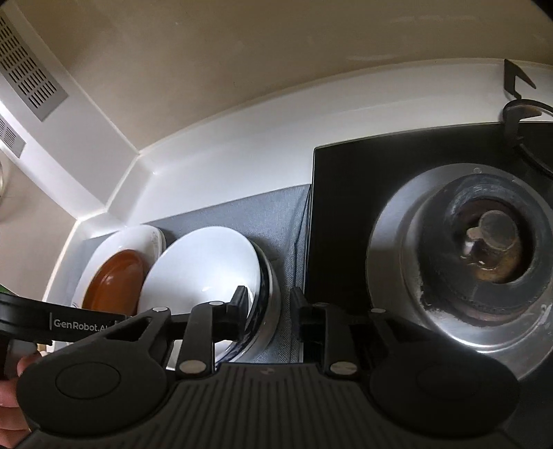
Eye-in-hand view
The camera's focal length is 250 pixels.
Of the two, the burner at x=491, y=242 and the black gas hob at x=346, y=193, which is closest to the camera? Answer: The burner.
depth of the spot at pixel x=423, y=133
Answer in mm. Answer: Approximately 259 millimeters.
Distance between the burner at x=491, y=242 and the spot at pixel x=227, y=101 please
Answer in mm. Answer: Approximately 394 millimeters.
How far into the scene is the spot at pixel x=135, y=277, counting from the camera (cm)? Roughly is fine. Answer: Approximately 31 centimeters.
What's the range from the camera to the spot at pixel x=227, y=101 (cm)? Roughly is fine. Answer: Approximately 37 centimeters.
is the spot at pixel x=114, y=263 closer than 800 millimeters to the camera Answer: Yep.
